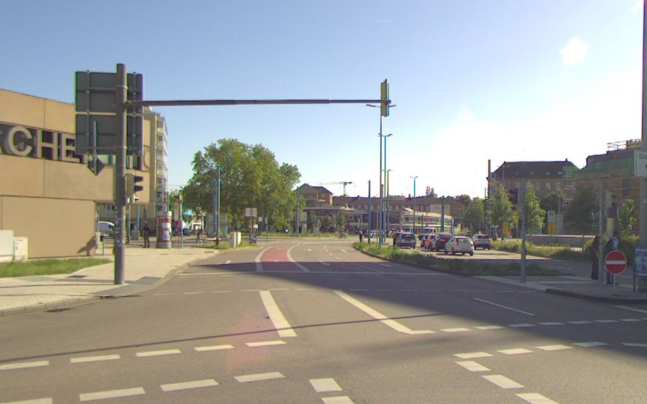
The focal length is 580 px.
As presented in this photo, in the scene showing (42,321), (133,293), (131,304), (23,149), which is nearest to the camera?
(42,321)

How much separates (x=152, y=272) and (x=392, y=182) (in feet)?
178

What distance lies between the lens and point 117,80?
17.7m

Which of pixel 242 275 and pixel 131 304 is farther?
pixel 242 275

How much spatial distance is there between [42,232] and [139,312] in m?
21.7

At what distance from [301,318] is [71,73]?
40.2ft

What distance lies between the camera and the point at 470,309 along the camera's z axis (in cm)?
1104

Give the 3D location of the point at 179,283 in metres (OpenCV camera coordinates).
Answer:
(-3.89, 2.18, 16.35)

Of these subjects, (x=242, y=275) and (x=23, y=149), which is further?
(x=23, y=149)

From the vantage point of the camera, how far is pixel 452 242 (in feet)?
145

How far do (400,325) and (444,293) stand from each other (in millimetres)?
5354

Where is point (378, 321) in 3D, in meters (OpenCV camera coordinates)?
(0.91, 1.90, 9.48)

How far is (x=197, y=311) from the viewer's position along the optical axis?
1066 cm

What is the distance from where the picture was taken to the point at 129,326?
9085 mm

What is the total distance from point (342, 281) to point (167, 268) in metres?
8.37

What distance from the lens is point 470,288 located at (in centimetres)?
1531

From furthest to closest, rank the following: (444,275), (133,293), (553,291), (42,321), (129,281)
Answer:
(444,275)
(129,281)
(553,291)
(133,293)
(42,321)

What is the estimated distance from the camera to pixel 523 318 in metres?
9.89

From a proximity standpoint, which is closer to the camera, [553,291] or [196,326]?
[196,326]

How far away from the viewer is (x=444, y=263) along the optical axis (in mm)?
24880

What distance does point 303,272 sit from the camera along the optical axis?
19.5 m

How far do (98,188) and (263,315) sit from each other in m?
25.3

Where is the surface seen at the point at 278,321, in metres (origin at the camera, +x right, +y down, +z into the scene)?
(-0.70, 1.85, 9.40)
